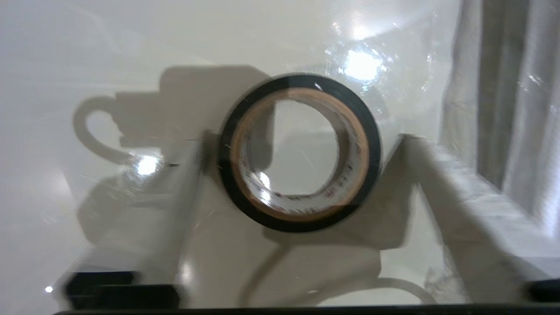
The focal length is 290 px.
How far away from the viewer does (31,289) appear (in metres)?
0.155

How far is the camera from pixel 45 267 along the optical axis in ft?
0.506

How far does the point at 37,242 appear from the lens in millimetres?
154

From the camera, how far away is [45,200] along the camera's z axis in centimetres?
15.2
